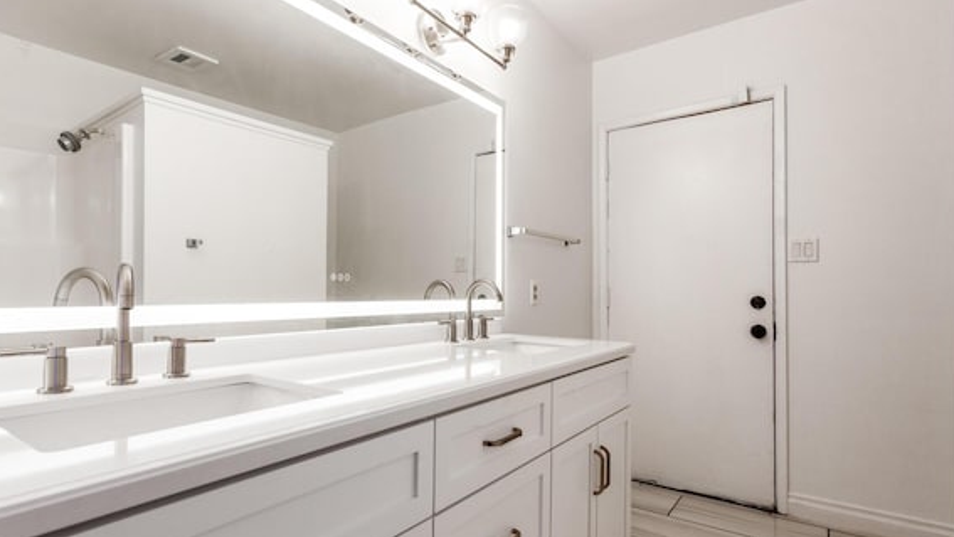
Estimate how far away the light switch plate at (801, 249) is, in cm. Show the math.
Edges: (787, 251), (820, 251)
True span ≈ 14.2 cm
Apparent span = 820 − 787 = 33 px
Focal length ≈ 520 px
Depth = focal length × true span / apparent span = 520 × 14.2 / 33 = 223.8 cm
